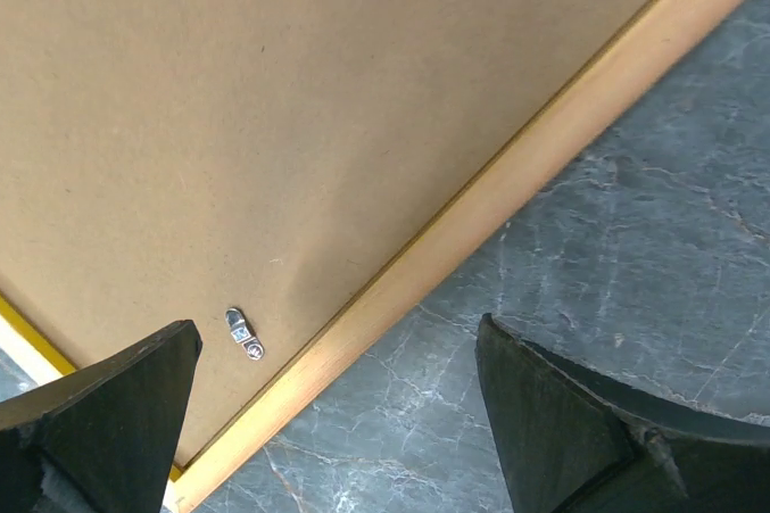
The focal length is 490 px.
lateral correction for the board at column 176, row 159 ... left
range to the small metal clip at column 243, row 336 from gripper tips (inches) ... 2.5
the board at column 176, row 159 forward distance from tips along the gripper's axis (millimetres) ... 72
